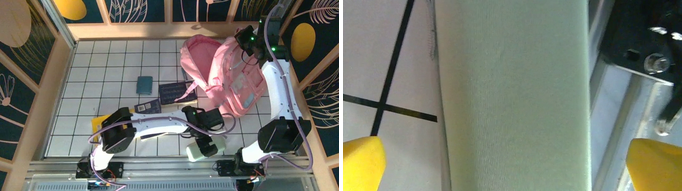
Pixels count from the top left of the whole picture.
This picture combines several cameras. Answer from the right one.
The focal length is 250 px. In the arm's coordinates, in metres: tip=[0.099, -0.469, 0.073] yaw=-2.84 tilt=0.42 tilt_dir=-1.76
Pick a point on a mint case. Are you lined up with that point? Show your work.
Mint case: pixel (509, 65)
Going straight down, the gripper lands at: (499, 136)
Error right in the picture ≈ 0.004 m
Error up in the picture ≈ 0.030 m
Picture right, in the arm's axes = (cos(yaw), sin(yaw)) = (cos(-2.84), sin(-2.84)) = (-0.955, -0.297)
Picture up, in the arm's axes = (-sin(yaw), cos(yaw)) = (0.297, -0.955)
Move = error right × picture right + error up × picture up = 0.004 × (-0.955, -0.297) + 0.030 × (0.297, -0.955) = (0.005, -0.030) m
Target = tip + move = (0.099, -0.469) + (0.005, -0.030) = (0.104, -0.499) m
Distance to move = √(0.005² + (-0.030)²) = 0.030 m
Lined up (within 0.02 m)? 0.030 ≥ 0.02, so no
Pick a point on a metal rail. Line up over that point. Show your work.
Metal rail: pixel (618, 109)
Going straight down, the gripper lands at: (499, 136)
Error right in the picture ≈ 0.094 m
Error up in the picture ≈ -0.007 m (as if seen from straight overhead; perspective puts the point's pixel above the landing spot)
Picture right, in the arm's axes = (cos(yaw), sin(yaw)) = (cos(-2.84), sin(-2.84)) = (-0.955, -0.297)
Picture up, in the arm's axes = (-sin(yaw), cos(yaw)) = (0.297, -0.955)
Move = error right × picture right + error up × picture up = 0.094 × (-0.955, -0.297) + (-0.007) × (0.297, -0.955) = (-0.092, -0.021) m
Target = tip + move = (0.099, -0.469) + (-0.092, -0.021) = (0.007, -0.490) m
Distance to move = √((-0.092)² + (-0.021)²) = 0.094 m
Lined up before the move (within 0.02 m)? 0.094 ≥ 0.02, so no
